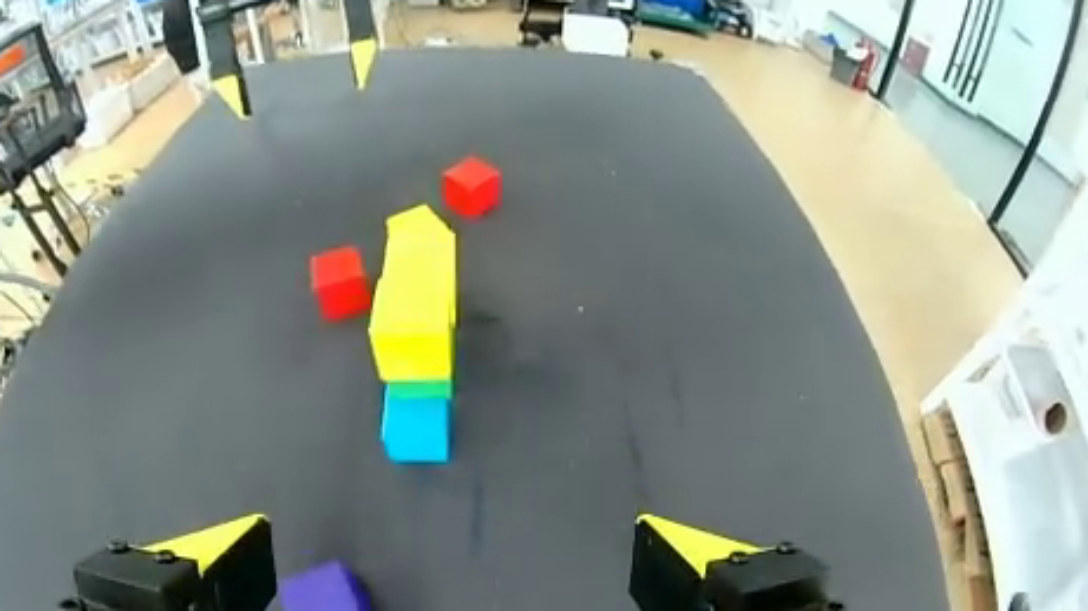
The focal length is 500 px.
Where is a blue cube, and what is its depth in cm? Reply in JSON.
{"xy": [416, 423], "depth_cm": 23.1}
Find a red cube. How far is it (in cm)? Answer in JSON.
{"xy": [338, 277], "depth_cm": 28.9}
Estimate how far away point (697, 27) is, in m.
2.899
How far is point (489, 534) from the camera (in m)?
0.225
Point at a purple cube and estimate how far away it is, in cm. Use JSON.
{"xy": [326, 602], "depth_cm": 17.8}
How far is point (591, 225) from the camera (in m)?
0.356
